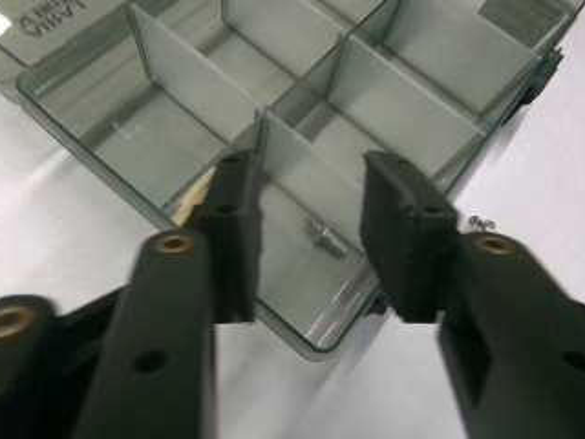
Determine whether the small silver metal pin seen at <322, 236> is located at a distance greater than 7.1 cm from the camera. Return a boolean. true
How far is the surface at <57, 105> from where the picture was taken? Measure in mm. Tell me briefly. The surface at <57, 105> is at a depth of 166 mm.
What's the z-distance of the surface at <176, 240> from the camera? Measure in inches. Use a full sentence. The distance between the lens and the surface at <176, 240> is 3.0 in.
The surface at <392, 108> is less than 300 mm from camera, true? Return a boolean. true
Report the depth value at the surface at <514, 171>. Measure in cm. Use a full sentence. Measured from the camera, the surface at <514, 171> is 19.2 cm away.
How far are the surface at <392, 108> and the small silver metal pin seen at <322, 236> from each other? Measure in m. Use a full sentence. A string stretched from the surface at <392, 108> to the small silver metal pin seen at <322, 236> would measure 0.060 m.
